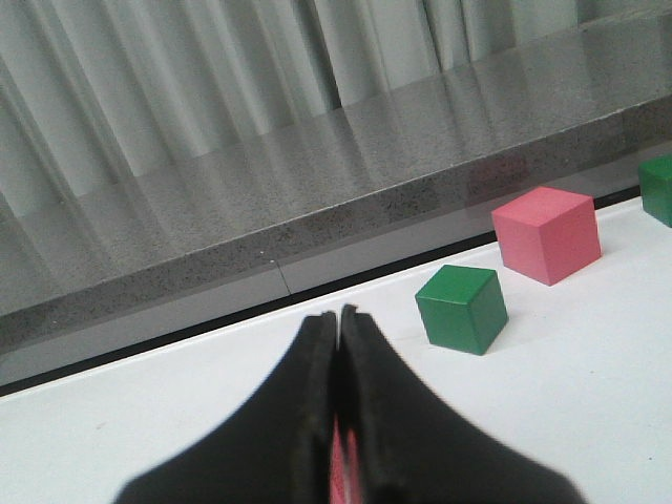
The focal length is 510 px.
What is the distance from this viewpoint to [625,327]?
0.379 m

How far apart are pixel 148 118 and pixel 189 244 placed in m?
0.561

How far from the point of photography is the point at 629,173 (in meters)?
0.523

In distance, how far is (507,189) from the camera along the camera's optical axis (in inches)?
20.60

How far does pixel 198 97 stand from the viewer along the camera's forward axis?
1011mm

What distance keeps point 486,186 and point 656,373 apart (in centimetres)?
24.1

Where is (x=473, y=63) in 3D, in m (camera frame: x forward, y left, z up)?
(1.035, -0.272, 0.330)

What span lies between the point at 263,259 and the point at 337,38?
2.080 feet

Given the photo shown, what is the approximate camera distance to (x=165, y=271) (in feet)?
1.795

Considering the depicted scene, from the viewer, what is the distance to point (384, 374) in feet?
0.279

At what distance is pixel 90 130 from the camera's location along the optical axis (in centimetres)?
103.9

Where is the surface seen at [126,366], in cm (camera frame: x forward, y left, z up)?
(56.5, 22.9, -15.1)

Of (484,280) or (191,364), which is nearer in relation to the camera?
(484,280)

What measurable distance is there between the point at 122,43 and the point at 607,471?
1.011 metres

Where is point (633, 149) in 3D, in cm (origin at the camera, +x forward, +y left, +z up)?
(51.2, -29.2, 7.8)

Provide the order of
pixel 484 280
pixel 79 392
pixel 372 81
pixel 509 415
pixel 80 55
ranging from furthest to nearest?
pixel 372 81
pixel 80 55
pixel 79 392
pixel 484 280
pixel 509 415

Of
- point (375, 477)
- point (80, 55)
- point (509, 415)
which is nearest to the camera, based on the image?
point (375, 477)

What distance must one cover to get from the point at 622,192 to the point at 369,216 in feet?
0.850

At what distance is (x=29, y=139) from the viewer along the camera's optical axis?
1.034m

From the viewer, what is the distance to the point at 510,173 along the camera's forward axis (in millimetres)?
515

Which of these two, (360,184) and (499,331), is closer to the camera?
(499,331)

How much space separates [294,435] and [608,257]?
1.502ft
